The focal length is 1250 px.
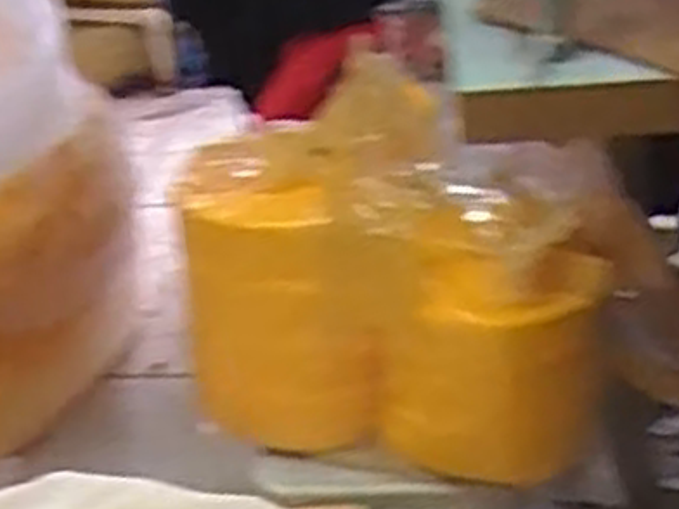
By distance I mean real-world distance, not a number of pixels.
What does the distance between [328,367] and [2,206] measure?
0.64 m

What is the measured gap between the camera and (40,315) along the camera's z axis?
4.638 feet

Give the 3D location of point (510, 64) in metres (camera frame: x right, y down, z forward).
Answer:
(0.106, -0.117, 0.773)

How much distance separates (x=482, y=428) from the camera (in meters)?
0.84

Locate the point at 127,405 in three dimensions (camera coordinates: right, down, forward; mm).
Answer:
(-284, 202, 1681)

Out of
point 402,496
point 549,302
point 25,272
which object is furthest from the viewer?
point 25,272

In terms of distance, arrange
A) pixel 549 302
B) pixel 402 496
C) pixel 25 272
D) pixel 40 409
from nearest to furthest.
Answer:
pixel 549 302
pixel 402 496
pixel 25 272
pixel 40 409

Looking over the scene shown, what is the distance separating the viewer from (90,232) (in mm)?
1414

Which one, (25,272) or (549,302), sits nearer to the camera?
(549,302)

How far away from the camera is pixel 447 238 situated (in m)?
0.81

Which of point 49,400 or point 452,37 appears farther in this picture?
point 49,400

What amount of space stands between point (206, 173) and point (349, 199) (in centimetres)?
11.2

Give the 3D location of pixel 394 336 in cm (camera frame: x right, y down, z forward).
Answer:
(3.6, 5.3, 82.7)

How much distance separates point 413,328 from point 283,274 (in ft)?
0.30

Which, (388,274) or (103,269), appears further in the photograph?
(103,269)

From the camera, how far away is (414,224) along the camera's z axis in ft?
2.69

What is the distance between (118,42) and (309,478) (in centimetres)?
156.0

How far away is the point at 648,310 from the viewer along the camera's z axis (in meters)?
0.94

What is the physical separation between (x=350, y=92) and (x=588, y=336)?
0.23 meters

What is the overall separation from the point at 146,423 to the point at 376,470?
85.4 cm

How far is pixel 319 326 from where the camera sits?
2.760 feet

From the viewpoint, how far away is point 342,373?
856 mm

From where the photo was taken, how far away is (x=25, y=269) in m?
1.37
